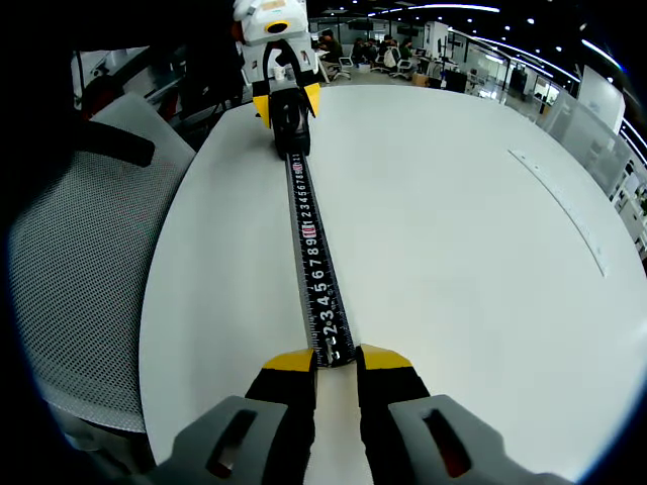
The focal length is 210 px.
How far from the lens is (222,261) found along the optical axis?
0.171m

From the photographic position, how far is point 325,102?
40.4 centimetres

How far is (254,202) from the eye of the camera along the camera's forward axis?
212mm

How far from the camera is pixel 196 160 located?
0.301 m

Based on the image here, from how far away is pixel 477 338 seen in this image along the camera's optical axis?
11.9 cm

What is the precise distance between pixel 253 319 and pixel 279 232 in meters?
0.079

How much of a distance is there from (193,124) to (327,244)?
1165 millimetres

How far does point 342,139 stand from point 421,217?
171mm

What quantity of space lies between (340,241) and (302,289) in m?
0.052

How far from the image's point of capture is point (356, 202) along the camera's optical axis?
0.201 metres

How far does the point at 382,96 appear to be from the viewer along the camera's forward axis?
0.428m

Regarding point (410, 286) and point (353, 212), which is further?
point (353, 212)

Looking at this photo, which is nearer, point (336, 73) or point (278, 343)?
point (278, 343)

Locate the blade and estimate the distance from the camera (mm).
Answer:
(315,263), 152 mm

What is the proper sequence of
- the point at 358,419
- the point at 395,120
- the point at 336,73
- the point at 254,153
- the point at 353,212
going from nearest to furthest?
the point at 358,419 < the point at 353,212 < the point at 254,153 < the point at 395,120 < the point at 336,73

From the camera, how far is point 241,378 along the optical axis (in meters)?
0.116

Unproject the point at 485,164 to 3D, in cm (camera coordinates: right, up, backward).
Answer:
(23.1, 12.7, -24.3)

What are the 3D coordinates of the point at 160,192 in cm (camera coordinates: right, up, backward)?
(-26.1, 8.6, -24.2)
